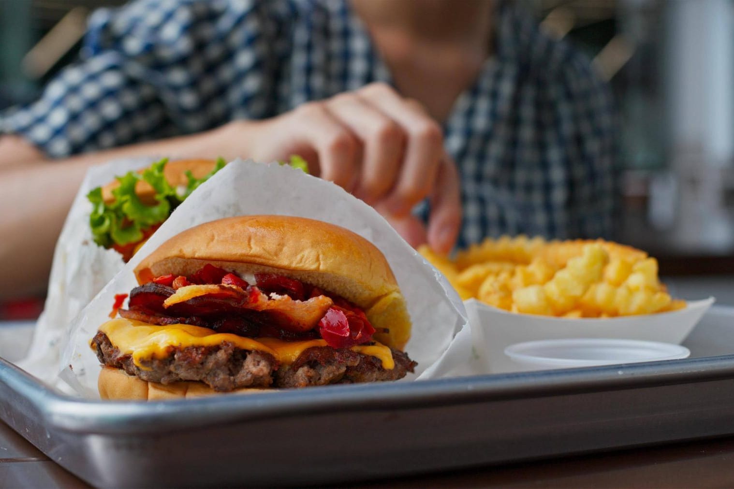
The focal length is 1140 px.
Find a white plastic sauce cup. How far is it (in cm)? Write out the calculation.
Position in the image: (589, 352)
Endpoints: (506, 354), (688, 350)
Span in the image = √((688 − 506)² + (354 − 350)²) = 182 px
Actual span ≈ 6.8 cm
Distance from the camera = focal length × actual span ÷ span in the image = 1140 × 6.8 ÷ 182 = 42.6 cm
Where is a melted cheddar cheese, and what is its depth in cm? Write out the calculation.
Position in the image: (198, 336)
Endpoints: (99, 329), (392, 355)
Span in the image = √((392 − 99)² + (355 − 329)²) = 294 px
Actual span ≈ 9.6 cm
Distance from the camera = focal length × actual span ÷ span in the image = 1140 × 9.6 ÷ 294 = 37.2 cm
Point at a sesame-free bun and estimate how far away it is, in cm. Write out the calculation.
Position in the image: (291, 259)
Endpoints: (168, 239), (399, 290)
Span in the image = √((399 − 168)² + (290 − 239)²) = 237 px
Actual span ≈ 8.1 cm
Distance from the camera = focal length × actual span ÷ span in the image = 1140 × 8.1 ÷ 237 = 39.0 cm
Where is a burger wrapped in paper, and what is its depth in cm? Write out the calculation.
Position in the image: (256, 312)
Endpoints: (97, 332), (401, 294)
Span in the image = √((401 − 97)² + (332 − 294)²) = 306 px
Actual span ≈ 10.3 cm
Distance from the camera = focal length × actual span ÷ span in the image = 1140 × 10.3 ÷ 306 = 38.4 cm
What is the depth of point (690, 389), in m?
0.343
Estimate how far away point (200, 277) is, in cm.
39.2
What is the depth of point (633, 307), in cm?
45.7
